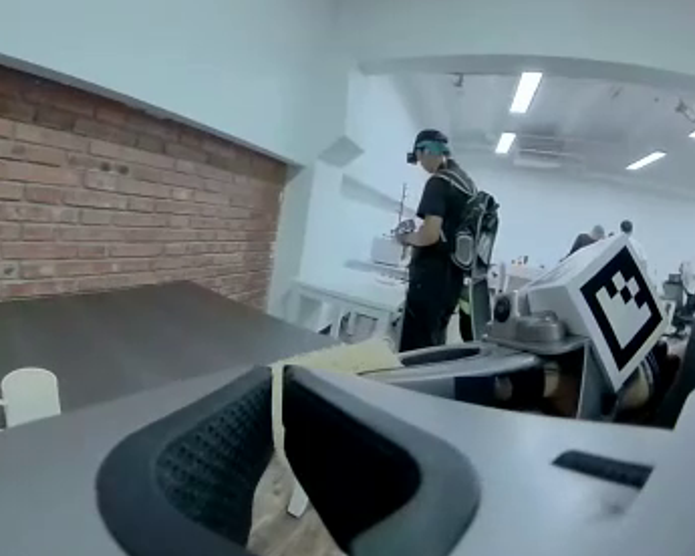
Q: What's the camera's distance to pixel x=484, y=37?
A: 159.9 cm.
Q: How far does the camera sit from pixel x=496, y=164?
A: Somewhere near 626.3 cm.
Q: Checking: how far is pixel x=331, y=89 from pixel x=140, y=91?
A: Estimated: 149.4 cm.
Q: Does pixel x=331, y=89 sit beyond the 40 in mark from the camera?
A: yes
